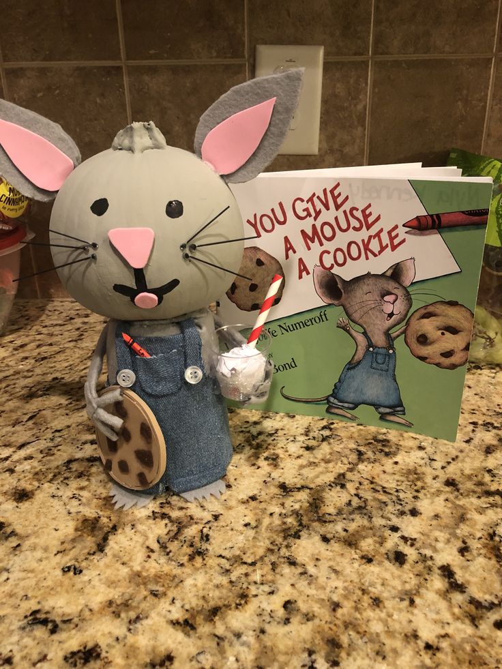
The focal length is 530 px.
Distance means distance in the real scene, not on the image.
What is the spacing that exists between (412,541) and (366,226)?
0.34 m

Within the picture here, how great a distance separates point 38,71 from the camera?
2.85 ft

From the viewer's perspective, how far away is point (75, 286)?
1.64ft

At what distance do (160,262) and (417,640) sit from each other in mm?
372

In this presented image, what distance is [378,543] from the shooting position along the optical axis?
1.67ft

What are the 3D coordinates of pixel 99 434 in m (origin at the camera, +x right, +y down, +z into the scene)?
(-0.16, 0.11, 0.58)

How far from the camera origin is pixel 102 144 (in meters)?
0.91

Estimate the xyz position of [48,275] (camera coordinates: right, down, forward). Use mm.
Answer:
(-392, -113, 1025)

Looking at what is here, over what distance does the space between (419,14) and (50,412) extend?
79cm

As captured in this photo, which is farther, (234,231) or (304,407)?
(304,407)

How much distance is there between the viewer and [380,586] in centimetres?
46

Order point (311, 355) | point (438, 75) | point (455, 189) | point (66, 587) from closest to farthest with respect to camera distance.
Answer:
point (66, 587) < point (455, 189) < point (311, 355) < point (438, 75)

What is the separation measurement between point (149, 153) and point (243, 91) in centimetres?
10

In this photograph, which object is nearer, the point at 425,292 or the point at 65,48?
the point at 425,292

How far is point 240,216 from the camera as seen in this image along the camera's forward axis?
1.72 ft

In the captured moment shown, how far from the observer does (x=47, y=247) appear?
0.95 meters

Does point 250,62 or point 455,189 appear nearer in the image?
point 455,189

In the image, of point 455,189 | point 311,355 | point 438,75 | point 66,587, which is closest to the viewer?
point 66,587

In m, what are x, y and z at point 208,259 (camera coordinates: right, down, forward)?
(-0.04, -0.07, 0.49)

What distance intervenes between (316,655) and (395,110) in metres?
0.77

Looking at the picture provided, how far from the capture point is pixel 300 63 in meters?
0.83

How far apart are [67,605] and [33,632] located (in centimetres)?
3

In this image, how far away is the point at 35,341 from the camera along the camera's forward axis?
36.2 inches
